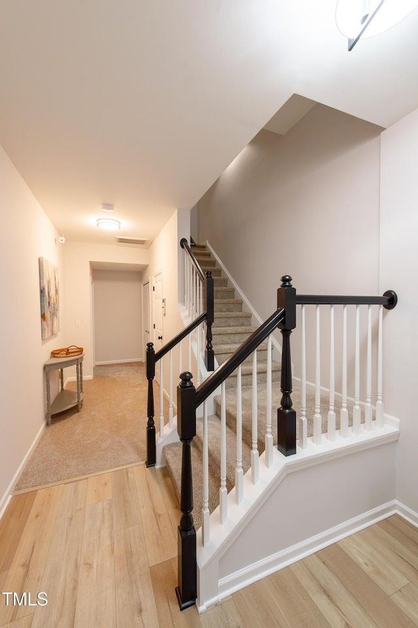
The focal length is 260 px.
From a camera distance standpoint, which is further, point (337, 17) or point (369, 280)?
point (369, 280)

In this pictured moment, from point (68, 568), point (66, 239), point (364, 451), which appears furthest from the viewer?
point (66, 239)

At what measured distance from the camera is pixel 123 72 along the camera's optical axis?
55.5 inches

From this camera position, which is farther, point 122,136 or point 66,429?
point 66,429

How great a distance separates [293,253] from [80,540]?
294cm

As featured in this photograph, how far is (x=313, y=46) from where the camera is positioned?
1.26 m

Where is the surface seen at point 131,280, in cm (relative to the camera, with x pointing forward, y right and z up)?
(659, -196, 83)

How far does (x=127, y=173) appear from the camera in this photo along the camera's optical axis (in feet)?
8.11

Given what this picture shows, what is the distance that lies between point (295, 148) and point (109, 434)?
3.70m

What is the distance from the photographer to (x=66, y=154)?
215cm

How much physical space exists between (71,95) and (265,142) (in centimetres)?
254

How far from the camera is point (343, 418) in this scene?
1.62m

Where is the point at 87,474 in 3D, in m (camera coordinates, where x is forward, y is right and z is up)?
(2.19, -1.02, -1.35)

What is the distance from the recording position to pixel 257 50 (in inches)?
50.4

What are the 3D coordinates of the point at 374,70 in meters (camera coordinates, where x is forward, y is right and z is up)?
(1.39, 0.89, 1.30)

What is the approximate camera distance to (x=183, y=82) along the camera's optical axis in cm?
149

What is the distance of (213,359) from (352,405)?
4.19 ft

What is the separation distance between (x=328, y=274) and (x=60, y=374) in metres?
4.02

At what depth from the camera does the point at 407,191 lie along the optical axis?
5.58 ft

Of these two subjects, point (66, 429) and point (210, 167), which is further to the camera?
point (66, 429)

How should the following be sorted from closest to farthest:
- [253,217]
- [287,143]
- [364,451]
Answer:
[364,451] < [287,143] < [253,217]

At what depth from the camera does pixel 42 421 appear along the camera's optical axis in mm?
3012

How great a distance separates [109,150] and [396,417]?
293 cm
